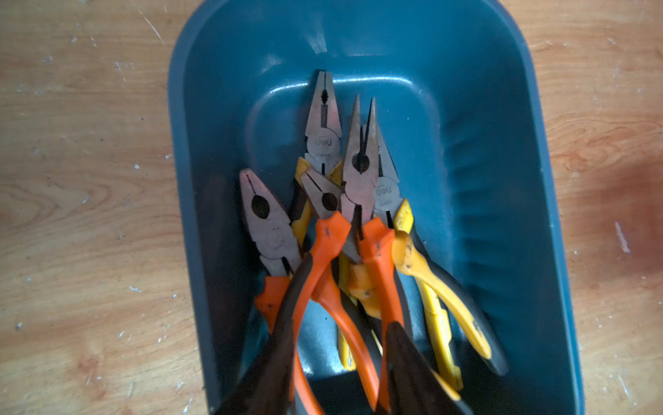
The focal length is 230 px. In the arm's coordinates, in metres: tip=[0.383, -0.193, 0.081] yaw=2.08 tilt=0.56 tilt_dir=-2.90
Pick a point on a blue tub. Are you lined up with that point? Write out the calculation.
Blue tub: at (438, 58)
Where the gripper would land: (326, 309)
Error right in the image ≈ 0.070 m
Error up in the image ≈ 0.136 m
Image right, in the arm's axes = (cos(yaw), sin(yaw)) = (cos(2.08), sin(2.08)) = (-0.487, 0.873)
Image up, in the arm's axes = (-sin(yaw), cos(yaw)) = (-0.873, -0.487)
Move = error right × image right + error up × image up = 0.070 × (-0.487, 0.873) + 0.136 × (-0.873, -0.487) = (-0.153, -0.005) m
Target = tip + move = (0.383, -0.193) + (-0.153, -0.005) = (0.230, -0.198) m
Distance to move = √((-0.153)² + (-0.005)²) = 0.153 m
Lined up (within 0.02 m)? 0.153 ≥ 0.02, so no
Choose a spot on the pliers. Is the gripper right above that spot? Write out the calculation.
Pliers: at (266, 218)
Where the gripper would land: (326, 309)
Error right in the image ≈ -0.032 m
Error up in the image ≈ 0.043 m
Image right, in the arm's axes = (cos(yaw), sin(yaw)) = (cos(2.08), sin(2.08)) = (-0.487, 0.873)
Image up, in the arm's axes = (-sin(yaw), cos(yaw)) = (-0.873, -0.487)
Move = error right × image right + error up × image up = -0.032 × (-0.487, 0.873) + 0.043 × (-0.873, -0.487) = (-0.022, -0.049) m
Target = tip + move = (0.383, -0.193) + (-0.022, -0.049) = (0.361, -0.242) m
Distance to move = √((-0.022)² + (-0.049)²) = 0.054 m
Lined up (within 0.02 m)? 0.054 ≥ 0.02, so no
